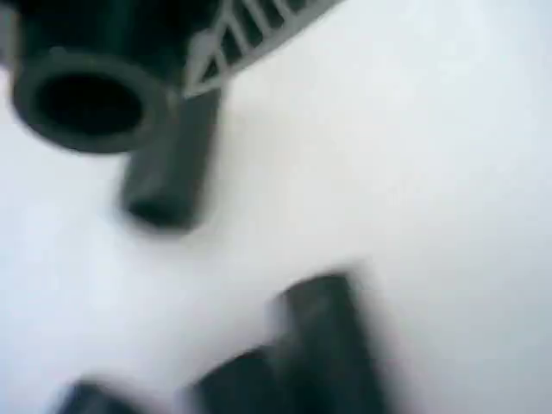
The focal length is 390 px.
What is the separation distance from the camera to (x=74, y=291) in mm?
260

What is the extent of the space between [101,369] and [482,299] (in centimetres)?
26.1

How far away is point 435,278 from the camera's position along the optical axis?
0.735 ft

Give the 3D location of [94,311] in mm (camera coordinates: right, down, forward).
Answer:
(-119, 75, 266)

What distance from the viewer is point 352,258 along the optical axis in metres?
0.225

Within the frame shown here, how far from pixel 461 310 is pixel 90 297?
0.234m

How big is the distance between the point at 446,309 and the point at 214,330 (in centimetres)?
14.5

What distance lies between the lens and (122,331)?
27.1cm

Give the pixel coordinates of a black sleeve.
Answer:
[87,98]

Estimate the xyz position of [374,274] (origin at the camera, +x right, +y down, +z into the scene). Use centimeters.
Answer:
(6.0, 4.3, 22.8)

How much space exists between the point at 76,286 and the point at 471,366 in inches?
10.15

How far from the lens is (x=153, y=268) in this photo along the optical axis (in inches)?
9.63

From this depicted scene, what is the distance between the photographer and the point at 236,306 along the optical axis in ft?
0.820

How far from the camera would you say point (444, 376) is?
0.252 meters

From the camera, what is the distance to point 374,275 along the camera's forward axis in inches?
8.97
